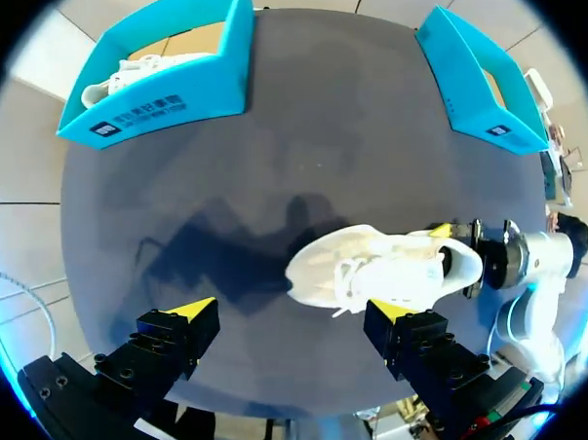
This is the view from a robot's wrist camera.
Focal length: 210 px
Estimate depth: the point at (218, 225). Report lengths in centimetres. Around 30.2 centimeters.
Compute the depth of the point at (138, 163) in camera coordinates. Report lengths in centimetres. Around 29.6 centimeters.
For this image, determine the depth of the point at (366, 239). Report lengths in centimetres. Around 25.9 centimeters.
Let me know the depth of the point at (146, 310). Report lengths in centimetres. Around 30.3 centimeters.
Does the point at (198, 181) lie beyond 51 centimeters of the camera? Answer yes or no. No.
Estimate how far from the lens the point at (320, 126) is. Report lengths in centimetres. Around 30.1 centimeters.
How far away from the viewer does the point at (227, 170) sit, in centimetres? Around 30.0 centimeters.
